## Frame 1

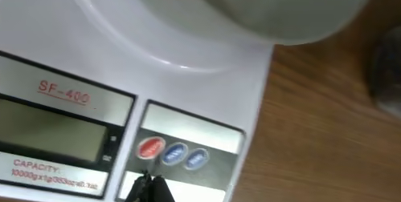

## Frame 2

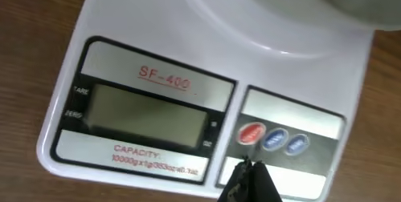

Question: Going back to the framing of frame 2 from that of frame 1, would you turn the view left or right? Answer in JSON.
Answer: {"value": "left"}

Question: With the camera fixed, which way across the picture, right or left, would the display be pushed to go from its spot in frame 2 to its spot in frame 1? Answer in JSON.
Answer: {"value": "left"}

